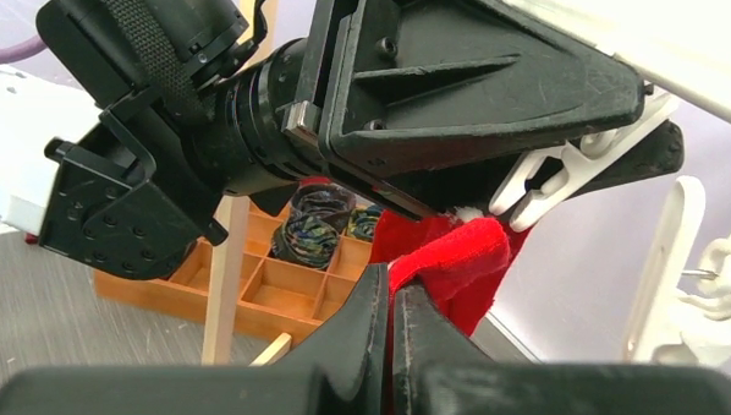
Prompt: What's the distance from my viewpoint to the red sock?
Response: 12.6 centimeters

